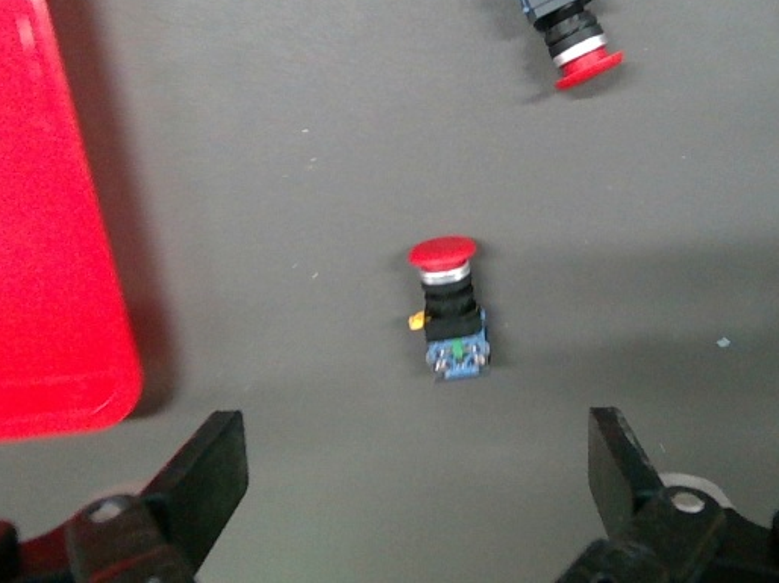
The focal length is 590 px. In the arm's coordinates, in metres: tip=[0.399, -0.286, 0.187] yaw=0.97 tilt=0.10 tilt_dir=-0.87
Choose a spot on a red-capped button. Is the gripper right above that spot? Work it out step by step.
Red-capped button: pixel (440, 253)
Going straight down, the gripper lands at: (445, 285)
Error right in the picture ≈ -0.002 m
Error up in the picture ≈ 0.017 m
Picture right, in the arm's axes = (cos(yaw), sin(yaw)) = (cos(0.97), sin(0.97)) = (0.565, 0.825)
Picture up, in the arm's axes = (-sin(yaw), cos(yaw)) = (-0.825, 0.565)
Move = error right × picture right + error up × picture up = -0.002 × (0.565, 0.825) + 0.017 × (-0.825, 0.565) = (-0.015, 0.008) m
Target = tip + move = (0.399, -0.286) + (-0.015, 0.008) = (0.384, -0.278) m
Distance to move = √((-0.015)² + 0.008²) = 0.017 m
Lined up (within 0.02 m)? 0.017 < 0.02, so yes
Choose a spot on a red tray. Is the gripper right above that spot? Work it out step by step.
Red tray: pixel (52, 362)
Going straight down, the gripper lands at: (445, 285)
Error right in the picture ≈ -0.251 m
Error up in the picture ≈ -0.057 m
Picture right, in the arm's axes = (cos(yaw), sin(yaw)) = (cos(0.97), sin(0.97)) = (0.565, 0.825)
Picture up, in the arm's axes = (-sin(yaw), cos(yaw)) = (-0.825, 0.565)
Move = error right × picture right + error up × picture up = -0.251 × (0.565, 0.825) + (-0.057) × (-0.825, 0.565) = (-0.095, -0.239) m
Target = tip + move = (0.399, -0.286) + (-0.095, -0.239) = (0.304, -0.525) m
Distance to move = √((-0.095)² + (-0.239)²) = 0.257 m
Lined up (within 0.02 m)? 0.257 ≥ 0.02, so no
